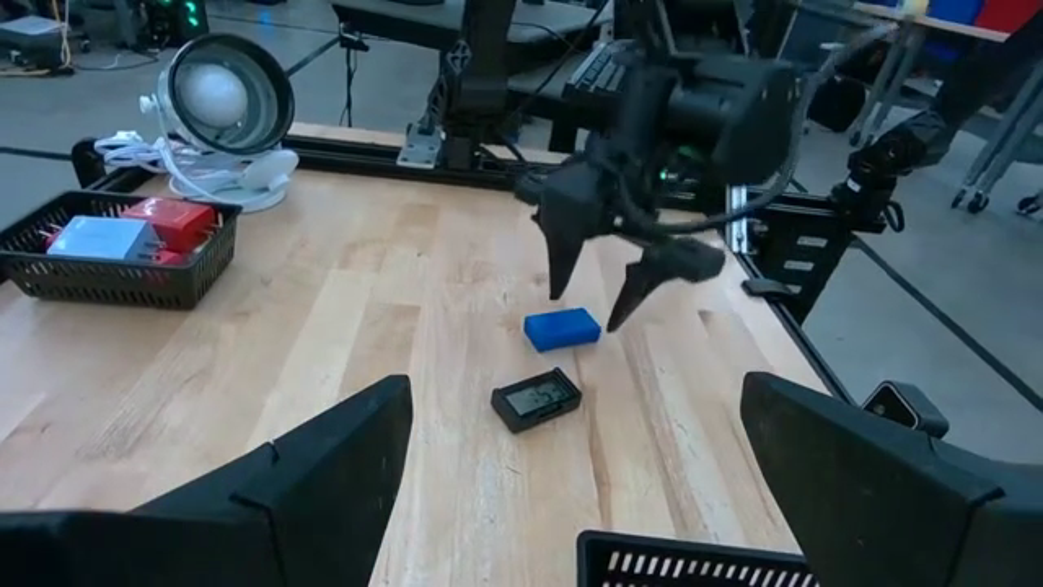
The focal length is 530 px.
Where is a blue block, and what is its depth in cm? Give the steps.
Location: (559, 328)
Edge pixels: (526, 335), (597, 323)
Size in pixels = √((597 − 526)² + (335 − 323)²) = 72 px
Actual size ≈ 6.7 cm
Depth = focal length × actual size / size in pixels = 530 × 6.7 / 72 = 49.3 cm
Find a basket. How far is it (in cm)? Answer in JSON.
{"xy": [52, 278], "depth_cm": 41.0}
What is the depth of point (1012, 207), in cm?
350.8
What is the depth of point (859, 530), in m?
0.075
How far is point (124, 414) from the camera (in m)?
0.350
